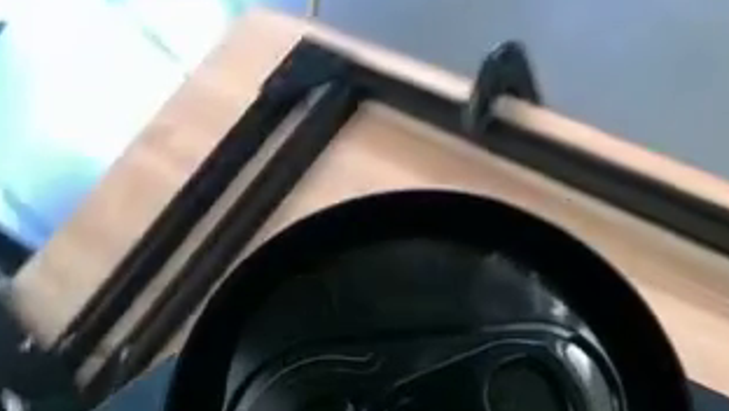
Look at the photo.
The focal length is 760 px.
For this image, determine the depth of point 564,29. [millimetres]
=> 1731
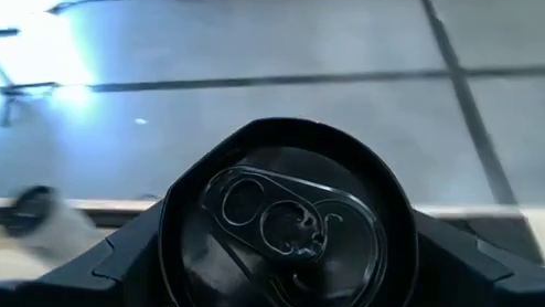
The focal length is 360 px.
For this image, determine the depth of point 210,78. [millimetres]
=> 2088
